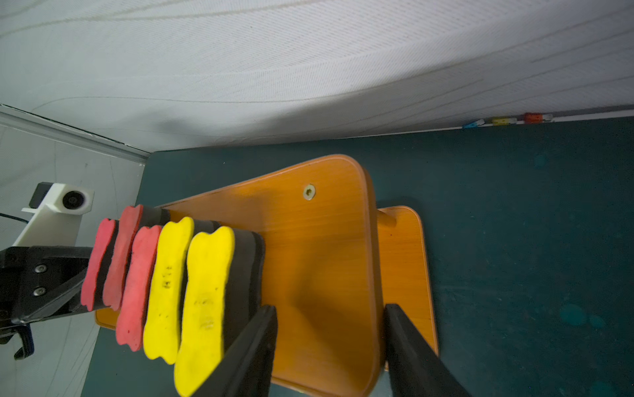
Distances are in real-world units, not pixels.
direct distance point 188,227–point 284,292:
6.9 cm
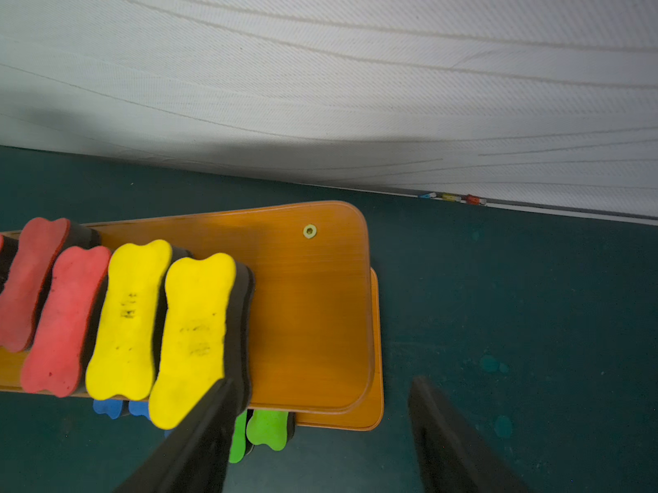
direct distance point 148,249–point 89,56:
22.3 cm
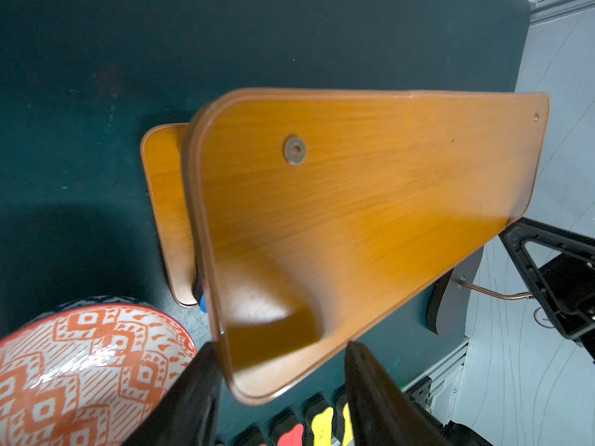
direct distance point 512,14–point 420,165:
59.5 cm
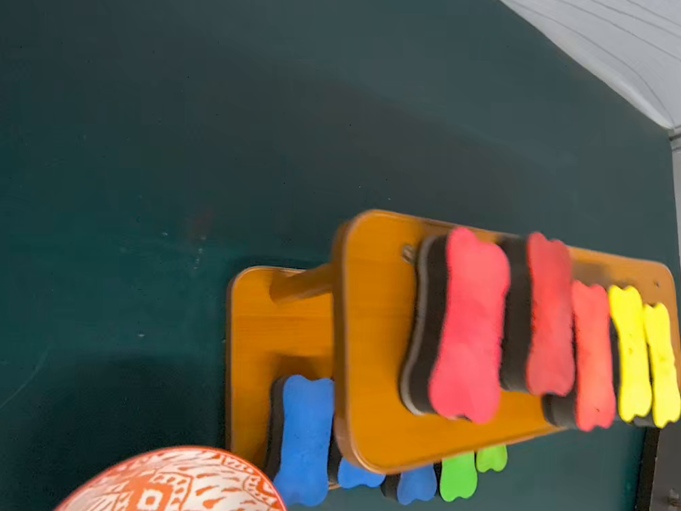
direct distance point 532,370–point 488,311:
3.5 cm
